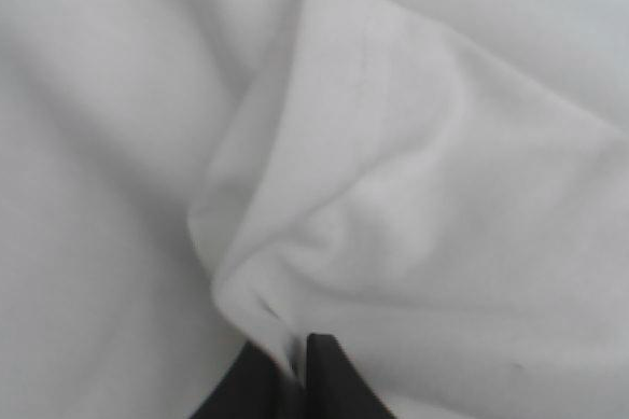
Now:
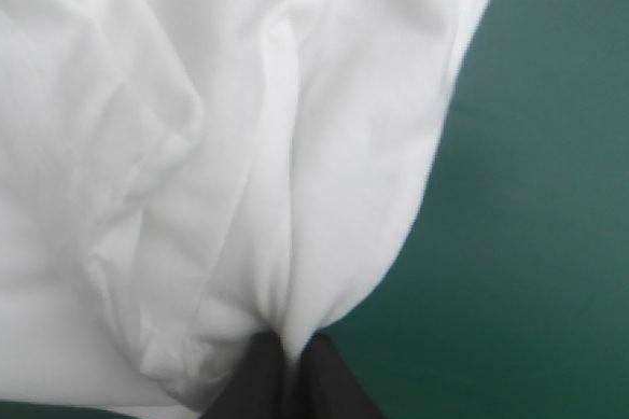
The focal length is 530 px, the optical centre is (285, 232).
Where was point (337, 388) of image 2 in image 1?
on the gripper
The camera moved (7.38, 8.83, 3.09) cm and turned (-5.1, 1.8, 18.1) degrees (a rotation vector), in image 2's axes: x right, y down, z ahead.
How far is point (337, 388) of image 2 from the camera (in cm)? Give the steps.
In image 1: it moves with the camera, so can't triangulate
Depth by eye ~ 9.3 cm
